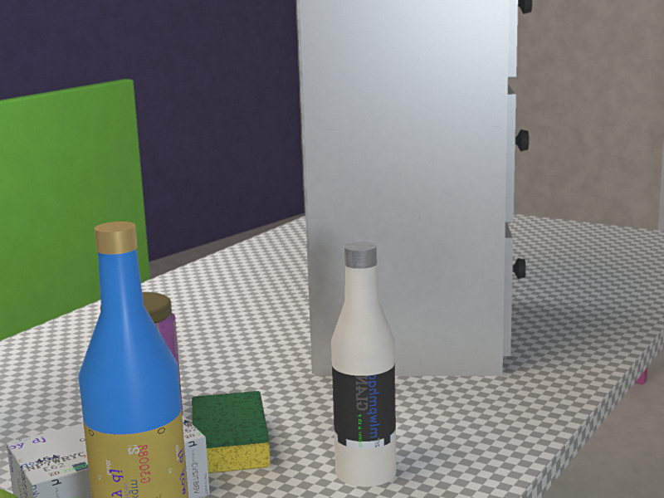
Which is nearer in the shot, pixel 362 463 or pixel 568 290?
pixel 362 463

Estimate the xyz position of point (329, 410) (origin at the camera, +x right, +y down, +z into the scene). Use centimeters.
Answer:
(-0.2, 18.0, 113.4)

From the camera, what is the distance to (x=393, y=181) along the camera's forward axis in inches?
45.35

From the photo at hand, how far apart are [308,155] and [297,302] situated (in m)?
0.384

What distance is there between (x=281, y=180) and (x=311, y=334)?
165.45 inches

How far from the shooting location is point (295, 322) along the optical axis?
55.38 inches

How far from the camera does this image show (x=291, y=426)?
109.9 cm

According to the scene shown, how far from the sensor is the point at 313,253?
3.881ft

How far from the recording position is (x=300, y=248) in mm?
1755

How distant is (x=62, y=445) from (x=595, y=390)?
0.595 m

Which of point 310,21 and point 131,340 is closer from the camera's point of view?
point 131,340

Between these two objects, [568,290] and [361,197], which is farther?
[568,290]

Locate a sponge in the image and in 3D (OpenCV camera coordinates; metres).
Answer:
(232, 430), at (-0.100, 0.182, 1.019)

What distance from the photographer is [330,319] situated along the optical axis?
3.953 ft

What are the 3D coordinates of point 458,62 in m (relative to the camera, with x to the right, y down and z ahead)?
(0.138, -0.204, 1.109)

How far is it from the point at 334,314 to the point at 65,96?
184.6cm

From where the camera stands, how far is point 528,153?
4578 mm

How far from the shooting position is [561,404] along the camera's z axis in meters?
1.130
